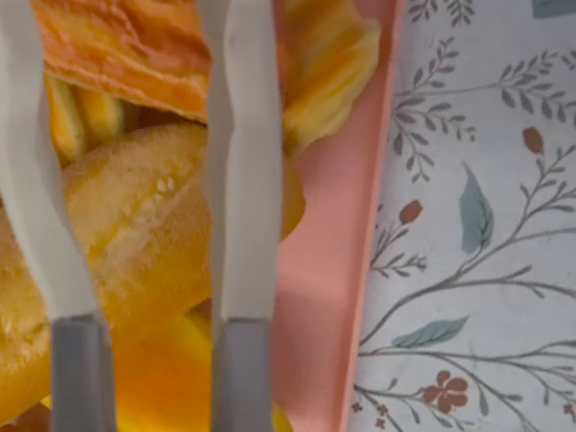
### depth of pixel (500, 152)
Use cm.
The depth is 25.2cm.

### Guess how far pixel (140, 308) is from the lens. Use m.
It's roughly 0.176m from the lens.

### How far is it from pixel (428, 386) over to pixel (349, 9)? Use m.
Just about 0.138m.

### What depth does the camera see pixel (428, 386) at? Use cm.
Looks like 24.4cm.

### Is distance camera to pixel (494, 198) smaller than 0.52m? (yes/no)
Yes

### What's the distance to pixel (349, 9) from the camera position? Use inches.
Somewhere near 8.8in.

